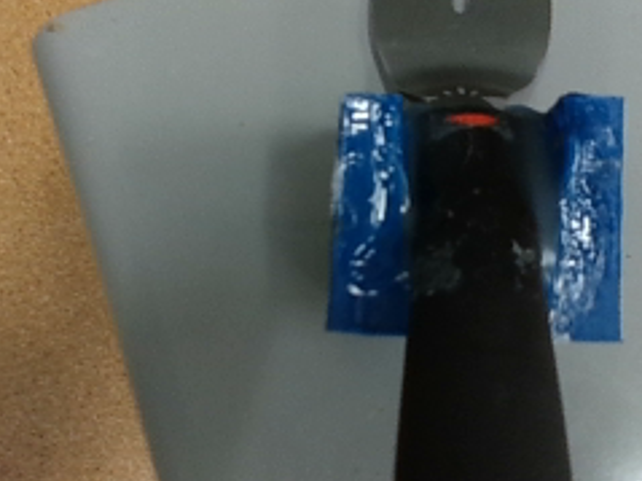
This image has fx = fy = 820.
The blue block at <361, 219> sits 137 millimetres from the camera.
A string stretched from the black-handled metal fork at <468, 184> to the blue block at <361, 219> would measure 19 millimetres.
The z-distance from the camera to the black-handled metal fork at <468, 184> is 137 millimetres.
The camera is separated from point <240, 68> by 195 millimetres.
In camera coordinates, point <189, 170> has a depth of 188 millimetres.
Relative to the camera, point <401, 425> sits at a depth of 118 millimetres.
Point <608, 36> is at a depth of 192 millimetres.
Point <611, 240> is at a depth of 135 millimetres.
